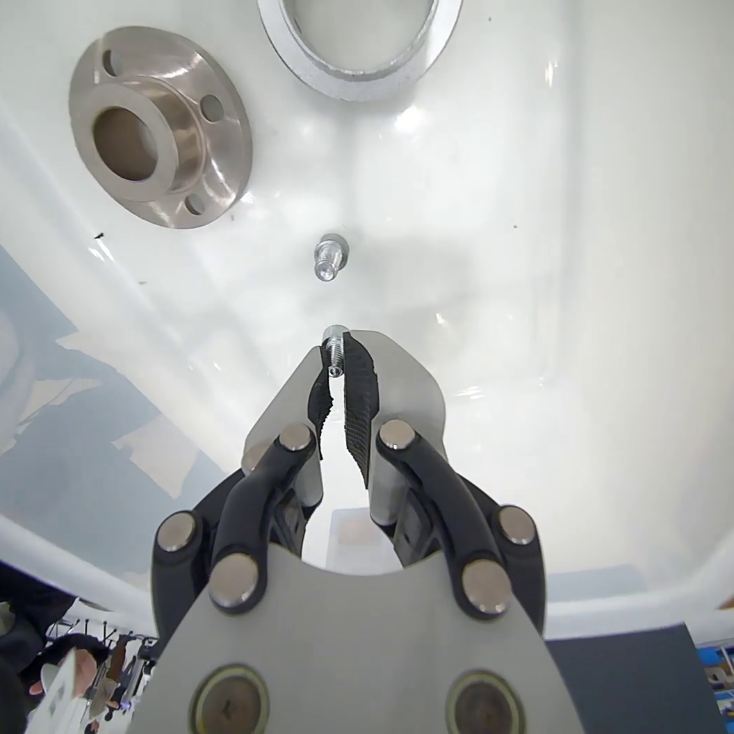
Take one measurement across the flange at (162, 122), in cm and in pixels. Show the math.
True size ≈ 4.8 cm
Edges: (101, 184), (219, 66)
Apparent size = √((219 - 101)² + (184 - 66)²) = 167 px
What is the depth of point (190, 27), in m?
0.086
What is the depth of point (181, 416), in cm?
20.3
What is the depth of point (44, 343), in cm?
16.9
